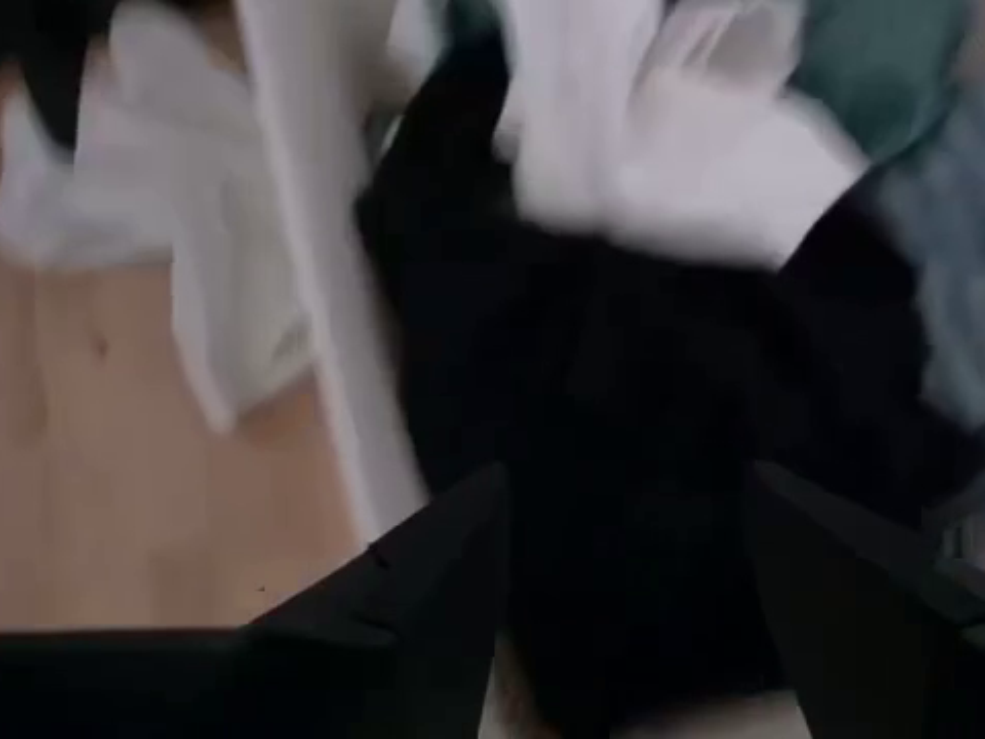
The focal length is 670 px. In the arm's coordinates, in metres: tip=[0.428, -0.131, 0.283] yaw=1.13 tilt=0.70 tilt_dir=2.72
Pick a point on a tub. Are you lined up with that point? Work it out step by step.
Tub: pixel (325, 308)
Going straight down, the gripper lands at: (613, 539)
Error right in the image ≈ -0.080 m
Error up in the image ≈ 0.060 m
Image right, in the arm's axes = (cos(yaw), sin(yaw)) = (cos(1.13), sin(1.13)) = (0.427, 0.904)
Image up, in the arm's axes = (-sin(yaw), cos(yaw)) = (-0.904, 0.427)
Move = error right × image right + error up × image up = -0.080 × (0.427, 0.904) + 0.060 × (-0.904, 0.427) = (-0.088, -0.047) m
Target = tip + move = (0.428, -0.131) + (-0.088, -0.047) = (0.340, -0.178) m
Distance to move = √((-0.088)² + (-0.047)²) = 0.100 m
Lined up (within 0.02 m)? 0.100 ≥ 0.02, so no
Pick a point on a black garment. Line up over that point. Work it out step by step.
Black garment: pixel (684, 413)
Going straight down, the gripper lands at: (613, 539)
Error right in the image ≈ 0.020 m
Error up in the image ≈ 0.034 m
Image right, in the arm's axes = (cos(yaw), sin(yaw)) = (cos(1.13), sin(1.13)) = (0.427, 0.904)
Image up, in the arm's axes = (-sin(yaw), cos(yaw)) = (-0.904, 0.427)
Move = error right × image right + error up × image up = 0.020 × (0.427, 0.904) + 0.034 × (-0.904, 0.427) = (-0.022, 0.033) m
Target = tip + move = (0.428, -0.131) + (-0.022, 0.033) = (0.406, -0.098) m
Distance to move = √((-0.022)² + 0.033²) = 0.040 m
Lined up to begin with (within 0.02 m)? 0.040 ≥ 0.02, so no
